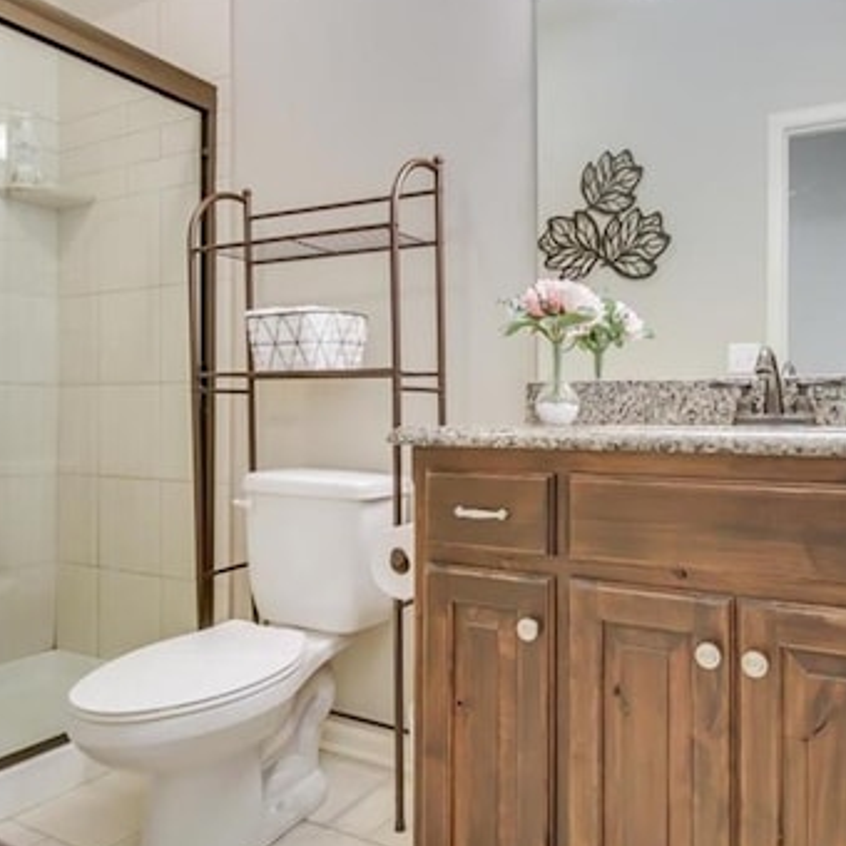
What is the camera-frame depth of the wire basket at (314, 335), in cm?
181.2
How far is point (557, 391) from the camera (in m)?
1.576
